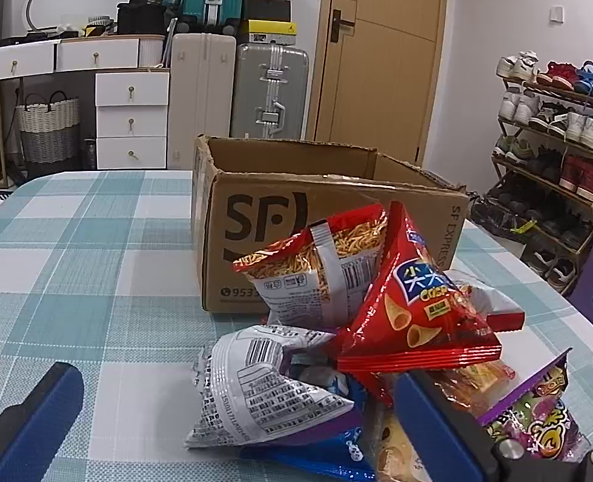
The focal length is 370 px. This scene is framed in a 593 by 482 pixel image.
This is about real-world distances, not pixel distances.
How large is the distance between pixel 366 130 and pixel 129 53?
63.18 inches

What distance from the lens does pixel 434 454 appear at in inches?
3.17

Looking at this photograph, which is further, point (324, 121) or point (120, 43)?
point (324, 121)

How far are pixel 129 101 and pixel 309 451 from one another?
1.77 metres

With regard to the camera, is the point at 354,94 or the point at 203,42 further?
the point at 354,94

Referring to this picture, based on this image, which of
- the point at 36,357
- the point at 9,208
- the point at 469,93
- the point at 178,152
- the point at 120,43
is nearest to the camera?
the point at 36,357

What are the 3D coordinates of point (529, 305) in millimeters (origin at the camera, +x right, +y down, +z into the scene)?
(284, 71, 383)

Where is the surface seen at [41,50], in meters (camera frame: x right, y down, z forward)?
(-1.106, -0.897, 1.239)

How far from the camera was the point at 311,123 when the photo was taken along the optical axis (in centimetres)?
235.5

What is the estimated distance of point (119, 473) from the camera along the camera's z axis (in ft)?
0.48

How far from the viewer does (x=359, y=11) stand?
2.09 m

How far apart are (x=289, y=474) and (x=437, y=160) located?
273.4 cm

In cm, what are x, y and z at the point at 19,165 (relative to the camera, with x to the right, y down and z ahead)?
(-146.8, -43.8, 157.9)

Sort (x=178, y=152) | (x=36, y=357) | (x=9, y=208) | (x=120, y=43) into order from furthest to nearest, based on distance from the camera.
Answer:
(x=178, y=152) → (x=120, y=43) → (x=9, y=208) → (x=36, y=357)

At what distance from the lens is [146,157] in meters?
1.72

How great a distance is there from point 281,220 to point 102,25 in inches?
70.97

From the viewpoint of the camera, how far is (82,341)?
0.728 ft

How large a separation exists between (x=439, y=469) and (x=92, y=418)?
18.3 cm

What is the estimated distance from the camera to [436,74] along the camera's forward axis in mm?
2429

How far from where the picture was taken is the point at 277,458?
0.542 ft

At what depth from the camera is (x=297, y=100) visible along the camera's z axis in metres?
1.78

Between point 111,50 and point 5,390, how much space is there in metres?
1.71

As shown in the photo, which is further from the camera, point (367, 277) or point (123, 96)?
point (123, 96)
